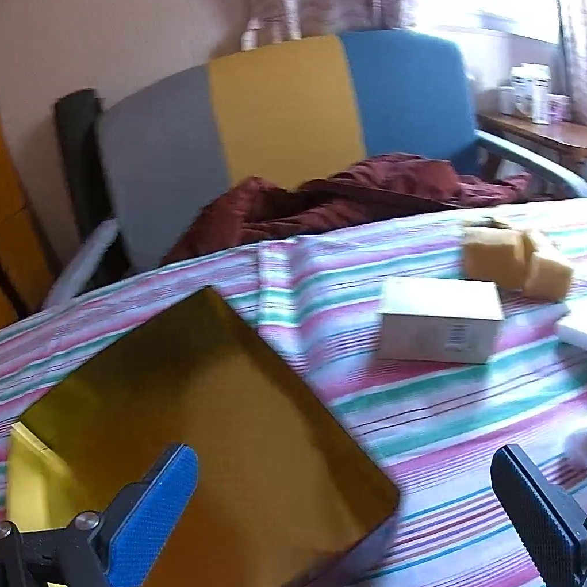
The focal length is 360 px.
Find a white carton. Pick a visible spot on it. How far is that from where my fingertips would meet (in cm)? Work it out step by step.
Where the fingertips would meet: at (342, 434), depth ~ 13.1 cm
White carton: at (430, 318), depth ~ 26.6 cm
Ahead = object depth - fingertip depth = 26.6 - 13.1 = 13.5 cm
Right of the fingertips ~ 6.7 cm
Down from the fingertips ~ -5.2 cm
Total distance = sqrt(ahead**2 + right**2 + down**2) = sqrt(13.5**2 + 6.7**2 + (-5.2)**2) = 15.9 cm
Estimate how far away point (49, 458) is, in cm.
26.2
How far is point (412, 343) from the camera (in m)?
0.285
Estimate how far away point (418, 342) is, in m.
0.283
